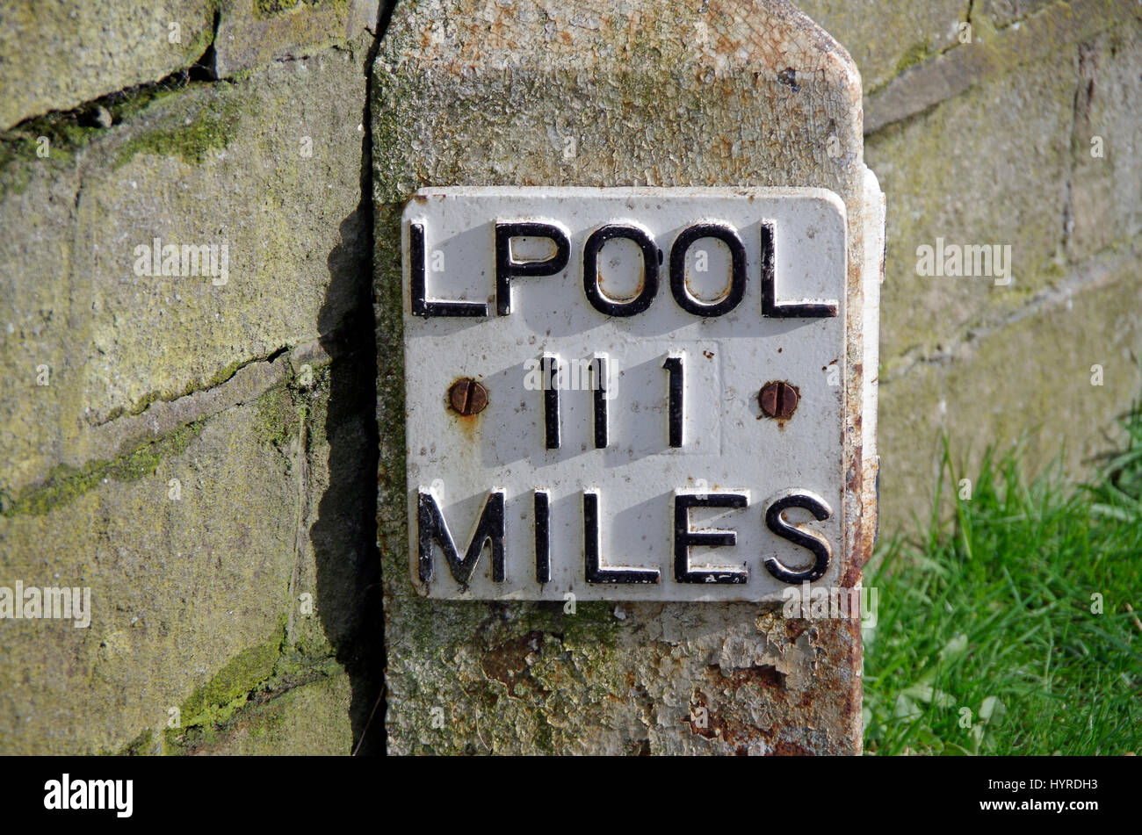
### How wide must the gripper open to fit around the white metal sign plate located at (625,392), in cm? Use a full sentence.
The real-world width of the white metal sign plate located at (625,392) is close to 29.0 centimetres.

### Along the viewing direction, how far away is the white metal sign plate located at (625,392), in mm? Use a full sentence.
The white metal sign plate located at (625,392) sits 1012 millimetres from the camera.

